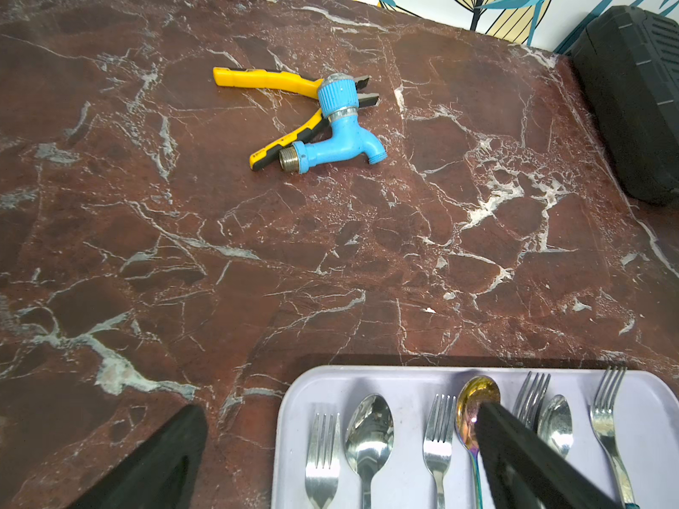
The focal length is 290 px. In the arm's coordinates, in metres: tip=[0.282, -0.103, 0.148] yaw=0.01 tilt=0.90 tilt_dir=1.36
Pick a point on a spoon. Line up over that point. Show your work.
Spoon: pixel (371, 430)
Spot straight below the gripper: (294, 397)
Offset right in the image ≈ 0.053 m
Offset up in the image ≈ -0.020 m
Image right, in the arm's axes = (cos(yaw), sin(yaw)) = (cos(0.01), sin(0.01)) = (1.000, 0.010)
Image up, in the arm's axes = (-sin(yaw), cos(yaw)) = (-0.010, 1.000)
Move = offset right × image right + offset up × image up = 0.053 × (1.000, 0.010) + (-0.020) × (-0.010, 1.000) = (0.053, -0.019) m
Target = tip + move = (0.282, -0.103) + (0.053, -0.019) = (0.335, -0.122) m
Length of the move = √(0.053² + (-0.019)²) = 0.056 m
Lined up to begin with (within 0.02 m)? 0.056 ≥ 0.02, so no
